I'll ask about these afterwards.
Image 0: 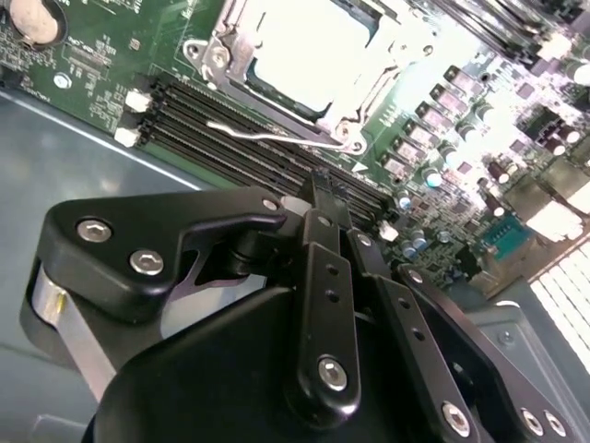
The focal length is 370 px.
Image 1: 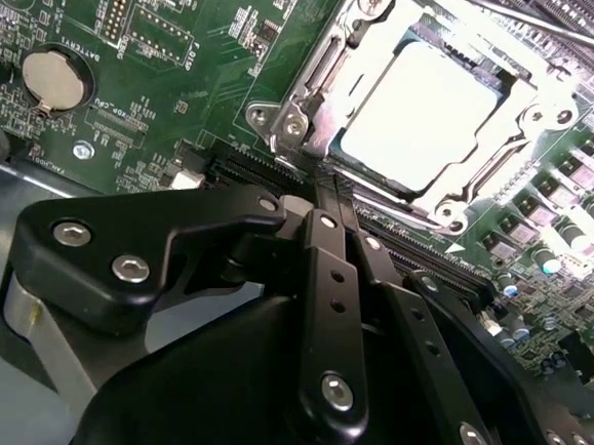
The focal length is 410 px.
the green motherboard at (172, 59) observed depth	14 cm
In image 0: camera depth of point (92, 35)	17 cm
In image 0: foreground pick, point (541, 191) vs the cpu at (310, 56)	the cpu at (310, 56)
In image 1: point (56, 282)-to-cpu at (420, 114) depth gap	7 cm
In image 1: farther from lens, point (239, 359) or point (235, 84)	point (235, 84)
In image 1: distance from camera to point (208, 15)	13 cm
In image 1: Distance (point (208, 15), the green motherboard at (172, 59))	2 cm
